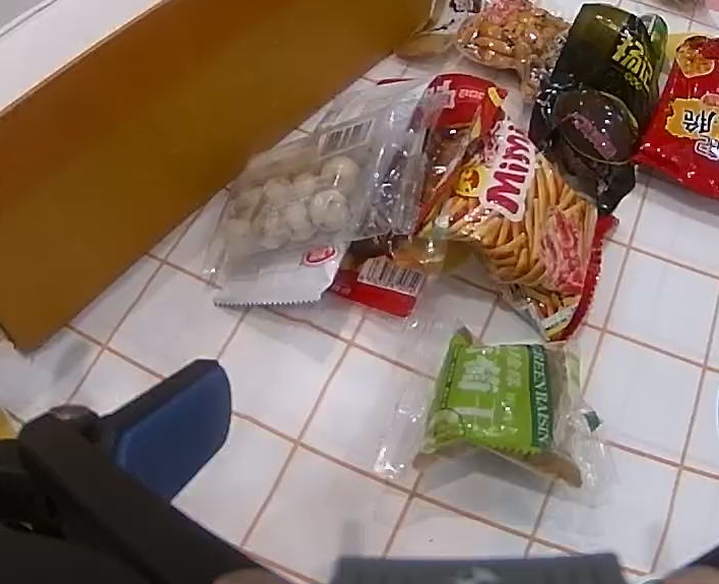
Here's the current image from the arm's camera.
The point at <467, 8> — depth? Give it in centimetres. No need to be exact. 43
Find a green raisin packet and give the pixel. <500, 404>
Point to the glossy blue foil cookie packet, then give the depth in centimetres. Not in the image.
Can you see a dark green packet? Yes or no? Yes.
